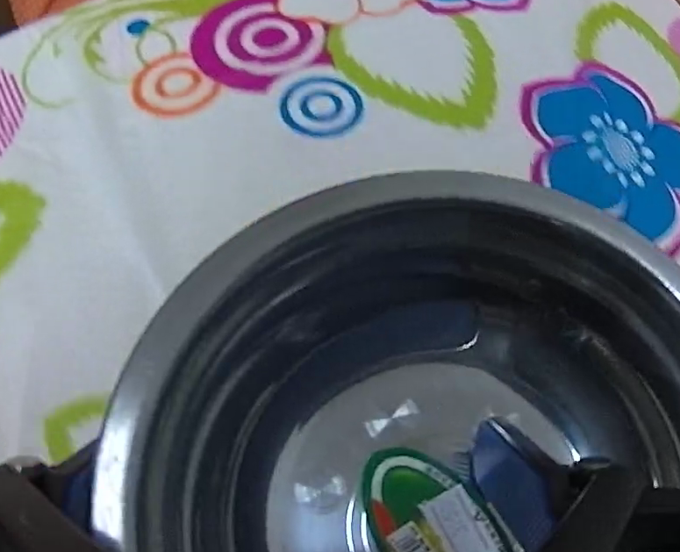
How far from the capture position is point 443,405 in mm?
160

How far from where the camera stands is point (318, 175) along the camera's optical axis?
19.5 centimetres

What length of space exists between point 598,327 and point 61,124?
6.78 inches

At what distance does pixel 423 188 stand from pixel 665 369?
0.070m

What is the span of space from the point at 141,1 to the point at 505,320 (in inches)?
7.02

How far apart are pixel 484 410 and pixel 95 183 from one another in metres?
0.130

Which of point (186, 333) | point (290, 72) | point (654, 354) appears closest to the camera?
point (186, 333)

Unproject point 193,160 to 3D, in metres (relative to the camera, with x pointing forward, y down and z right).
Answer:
(0.194, -0.035, -0.045)

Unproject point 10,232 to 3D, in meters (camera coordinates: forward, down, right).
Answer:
(0.177, -0.013, -0.098)

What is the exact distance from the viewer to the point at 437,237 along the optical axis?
143 millimetres

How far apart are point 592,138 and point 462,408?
11.2 cm

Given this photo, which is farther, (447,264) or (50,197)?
(50,197)

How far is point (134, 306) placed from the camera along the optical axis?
17.1 cm

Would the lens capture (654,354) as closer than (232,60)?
Yes

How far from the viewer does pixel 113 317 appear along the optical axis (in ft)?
0.553

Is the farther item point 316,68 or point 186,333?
point 316,68

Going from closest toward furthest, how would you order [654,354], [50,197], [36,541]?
[36,541] < [654,354] < [50,197]

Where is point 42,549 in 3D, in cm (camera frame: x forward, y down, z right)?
(7.2, 3.5, -3.8)

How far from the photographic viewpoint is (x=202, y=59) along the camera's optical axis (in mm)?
214

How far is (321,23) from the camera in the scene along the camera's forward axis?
22.6 cm

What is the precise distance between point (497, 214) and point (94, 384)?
109 mm

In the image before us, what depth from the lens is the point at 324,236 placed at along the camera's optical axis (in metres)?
0.131

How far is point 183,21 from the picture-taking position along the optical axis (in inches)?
8.75
